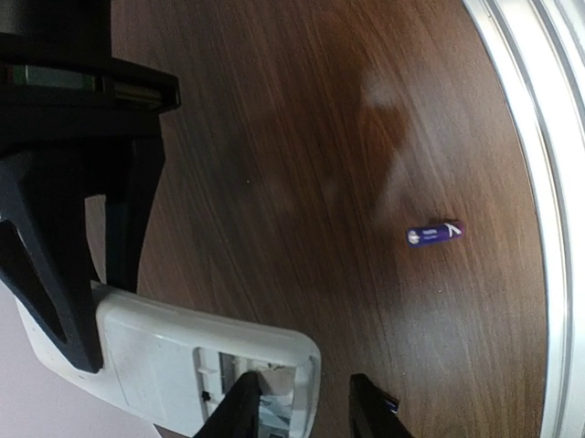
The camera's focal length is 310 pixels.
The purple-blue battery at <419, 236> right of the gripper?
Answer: Yep
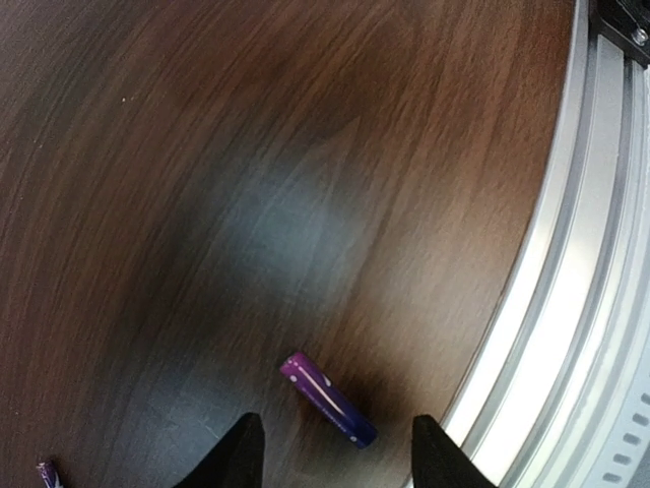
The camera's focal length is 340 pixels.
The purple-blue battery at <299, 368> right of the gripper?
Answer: Nope
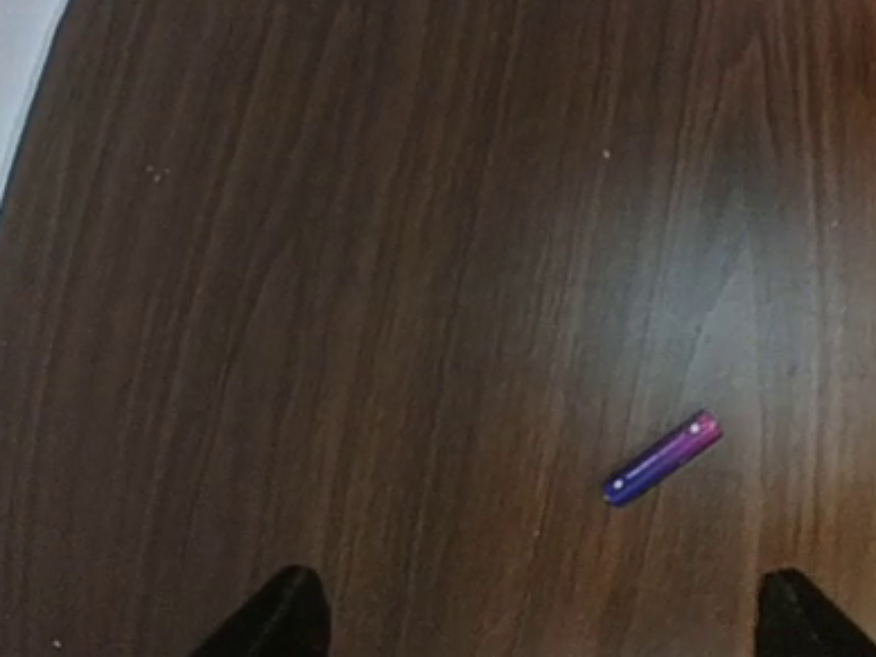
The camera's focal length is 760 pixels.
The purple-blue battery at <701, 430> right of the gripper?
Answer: Yep
